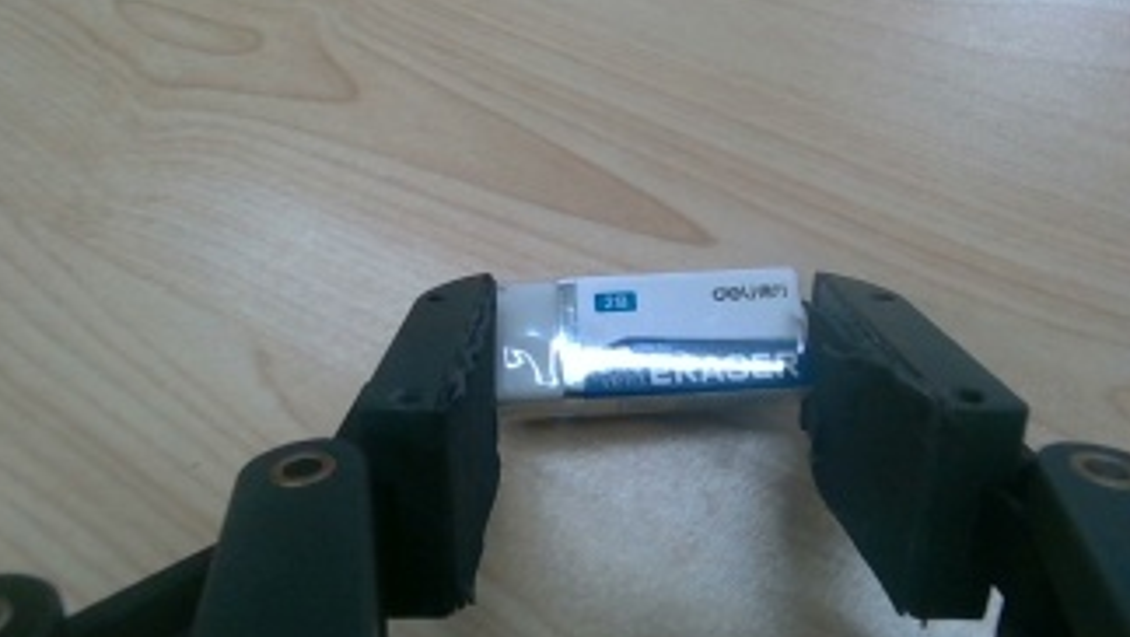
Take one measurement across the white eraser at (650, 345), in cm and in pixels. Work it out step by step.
Actual span ≈ 1.7 cm
Edge pixels: (646, 273), (655, 409)
Apparent span = √((655 − 646)² + (409 − 273)²) = 136 px
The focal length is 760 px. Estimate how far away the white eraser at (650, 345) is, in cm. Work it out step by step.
Depth = focal length × actual span / apparent span = 760 × 1.7 / 136 = 9.5 cm
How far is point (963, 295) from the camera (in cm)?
11.9
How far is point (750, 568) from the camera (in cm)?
10.3
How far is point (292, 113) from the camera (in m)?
0.14
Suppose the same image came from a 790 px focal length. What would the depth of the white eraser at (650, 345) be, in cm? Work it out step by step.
Depth = focal length × actual span / apparent span = 790 × 1.7 / 136 = 9.9 cm
